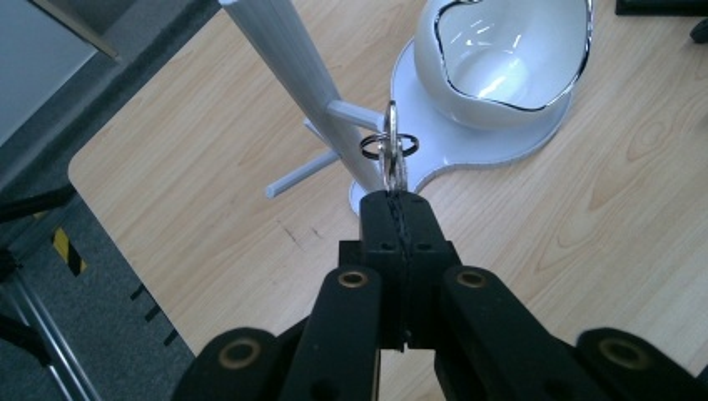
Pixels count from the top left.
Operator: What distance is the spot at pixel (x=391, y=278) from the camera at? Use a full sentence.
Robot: Looking through the camera, the spot at pixel (x=391, y=278) is about 83 millimetres away.
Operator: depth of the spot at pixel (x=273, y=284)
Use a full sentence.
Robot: The photo places the spot at pixel (x=273, y=284) at a depth of 348 millimetres.
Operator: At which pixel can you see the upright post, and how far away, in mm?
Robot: (x=286, y=50), 130 millimetres
